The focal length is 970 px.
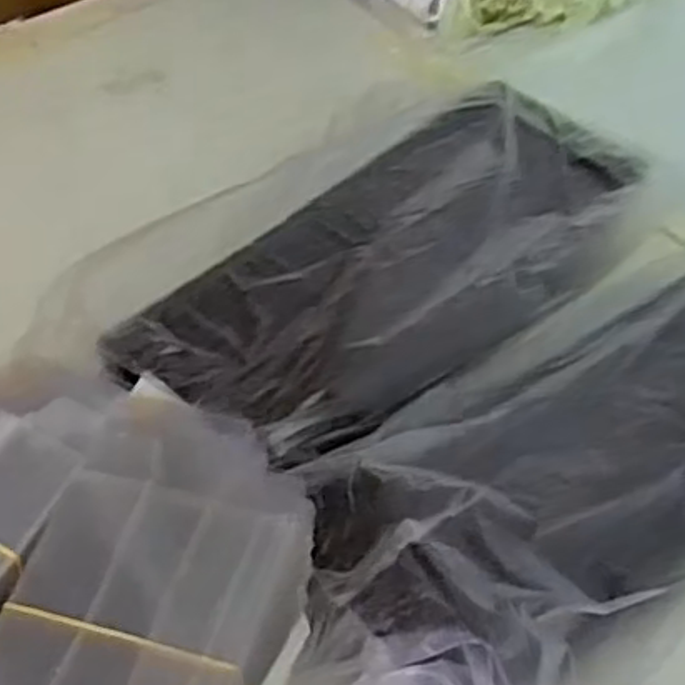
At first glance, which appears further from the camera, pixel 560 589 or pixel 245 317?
pixel 245 317

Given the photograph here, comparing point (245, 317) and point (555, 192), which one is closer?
point (245, 317)

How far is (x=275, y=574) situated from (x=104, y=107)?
0.41 m

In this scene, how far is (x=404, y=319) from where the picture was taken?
17.95 inches

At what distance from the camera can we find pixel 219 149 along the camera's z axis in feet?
1.94

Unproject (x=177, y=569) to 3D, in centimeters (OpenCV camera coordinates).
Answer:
(-5.6, 7.7, 31.8)

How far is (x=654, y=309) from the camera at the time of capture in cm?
49.0

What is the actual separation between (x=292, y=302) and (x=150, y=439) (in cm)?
12.4

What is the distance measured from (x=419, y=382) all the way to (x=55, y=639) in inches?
8.13

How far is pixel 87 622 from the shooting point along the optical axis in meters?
0.30

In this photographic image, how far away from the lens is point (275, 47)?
69.3 cm

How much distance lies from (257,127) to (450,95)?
0.11m

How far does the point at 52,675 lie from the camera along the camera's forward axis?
0.29m

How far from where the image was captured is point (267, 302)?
0.47 meters

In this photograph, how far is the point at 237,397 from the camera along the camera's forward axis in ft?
1.39

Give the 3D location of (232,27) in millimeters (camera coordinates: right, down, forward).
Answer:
(-80, -217, 706)

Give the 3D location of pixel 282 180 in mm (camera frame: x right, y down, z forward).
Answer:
(-34, -83, 525)

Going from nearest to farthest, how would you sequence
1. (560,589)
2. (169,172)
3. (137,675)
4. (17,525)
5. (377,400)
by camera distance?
(137,675), (17,525), (560,589), (377,400), (169,172)

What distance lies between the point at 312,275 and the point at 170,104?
0.706ft

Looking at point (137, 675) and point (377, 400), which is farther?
point (377, 400)

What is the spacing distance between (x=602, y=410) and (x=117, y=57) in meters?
0.42

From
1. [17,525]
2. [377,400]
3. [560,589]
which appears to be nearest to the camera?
[17,525]

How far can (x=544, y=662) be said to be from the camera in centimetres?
34.5
